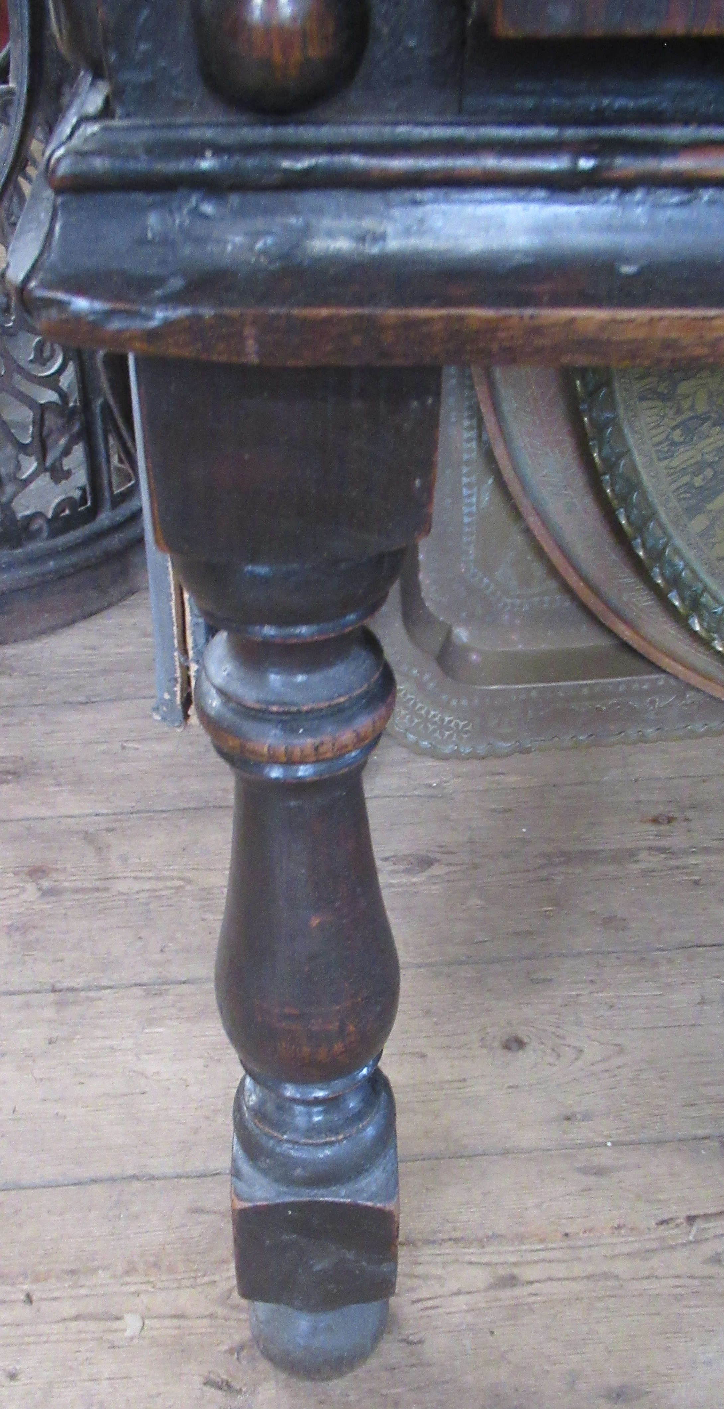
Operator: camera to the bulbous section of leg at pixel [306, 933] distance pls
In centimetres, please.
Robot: 65.7cm
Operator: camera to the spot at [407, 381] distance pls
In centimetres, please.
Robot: 54.1cm
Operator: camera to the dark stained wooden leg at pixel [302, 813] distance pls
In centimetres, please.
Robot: 63.5cm
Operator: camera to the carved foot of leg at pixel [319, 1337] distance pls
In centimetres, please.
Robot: 75.6cm
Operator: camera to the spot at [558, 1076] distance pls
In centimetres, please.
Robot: 89.3cm
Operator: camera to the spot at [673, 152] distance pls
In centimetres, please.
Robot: 48.0cm
